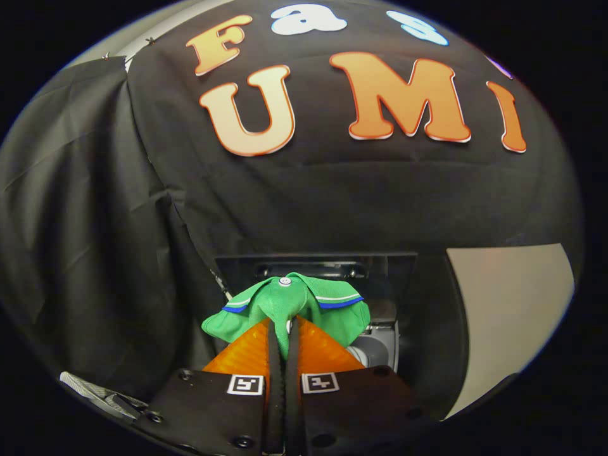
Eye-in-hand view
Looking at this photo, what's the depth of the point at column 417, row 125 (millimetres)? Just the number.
409
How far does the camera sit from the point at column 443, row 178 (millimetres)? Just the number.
479
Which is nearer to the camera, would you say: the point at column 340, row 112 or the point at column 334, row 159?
point at column 340, row 112
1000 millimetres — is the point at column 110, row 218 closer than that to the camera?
yep
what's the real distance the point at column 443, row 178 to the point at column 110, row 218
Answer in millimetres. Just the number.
995
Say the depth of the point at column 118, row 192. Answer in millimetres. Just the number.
415
